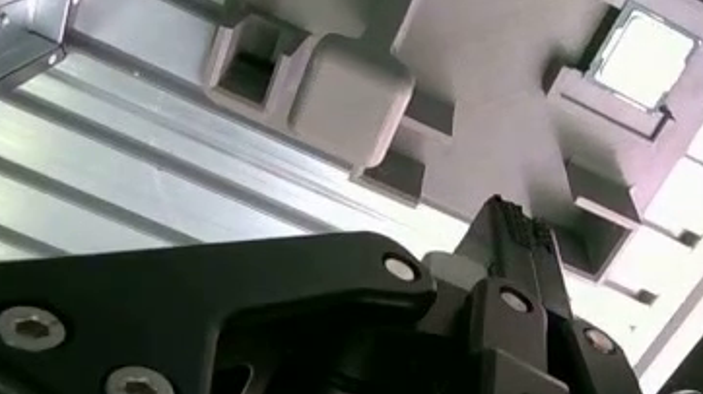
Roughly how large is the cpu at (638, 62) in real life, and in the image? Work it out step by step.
Physical span ≈ 3.5 cm
Edges: (619, 94), (664, 19)
Span in pixels = √((664 - 619)² + (94 - 19)²) = 87 px
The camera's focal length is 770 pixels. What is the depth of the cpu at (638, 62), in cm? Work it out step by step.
Distance = focal length · physical span / span in pixels = 770 · 3.5 / 87 = 31.0 cm
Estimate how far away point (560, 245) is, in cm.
37.0
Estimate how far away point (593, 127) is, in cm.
35.9
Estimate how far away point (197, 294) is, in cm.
9.1
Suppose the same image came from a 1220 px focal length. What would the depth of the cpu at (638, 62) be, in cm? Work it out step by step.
Distance = focal length · physical span / span in pixels = 1220 · 3.5 / 87 = 49.1 cm
